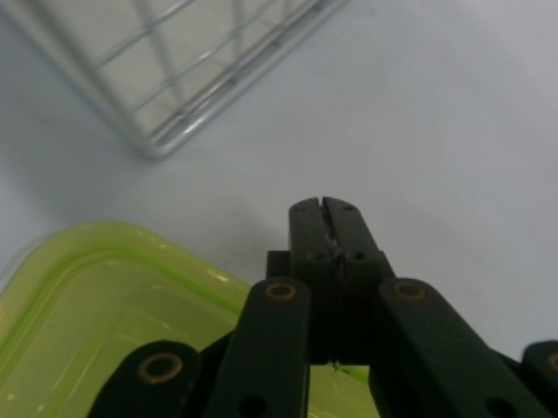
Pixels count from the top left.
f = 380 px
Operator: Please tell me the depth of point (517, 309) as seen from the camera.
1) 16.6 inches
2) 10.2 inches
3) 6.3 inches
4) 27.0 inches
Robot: 3)
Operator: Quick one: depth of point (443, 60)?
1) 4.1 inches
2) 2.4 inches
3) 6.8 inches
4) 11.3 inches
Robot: 3)
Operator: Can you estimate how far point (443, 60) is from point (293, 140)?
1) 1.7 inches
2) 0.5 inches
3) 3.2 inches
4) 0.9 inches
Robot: 3)
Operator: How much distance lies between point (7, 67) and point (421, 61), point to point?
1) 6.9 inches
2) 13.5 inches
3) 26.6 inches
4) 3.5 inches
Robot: 1)
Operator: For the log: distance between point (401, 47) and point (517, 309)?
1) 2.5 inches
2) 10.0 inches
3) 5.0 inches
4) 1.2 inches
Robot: 3)
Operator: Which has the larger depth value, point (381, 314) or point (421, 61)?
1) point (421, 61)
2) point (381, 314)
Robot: 1)
